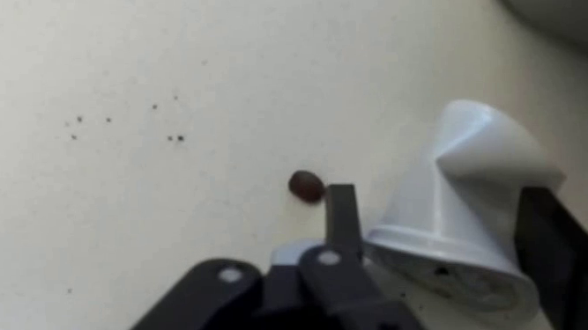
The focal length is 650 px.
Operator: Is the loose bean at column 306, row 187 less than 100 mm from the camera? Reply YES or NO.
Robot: NO
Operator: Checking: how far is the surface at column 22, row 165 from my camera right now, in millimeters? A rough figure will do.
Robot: That's 175 mm.
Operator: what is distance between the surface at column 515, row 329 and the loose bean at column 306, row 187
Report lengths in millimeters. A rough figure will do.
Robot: Looks like 77 mm.
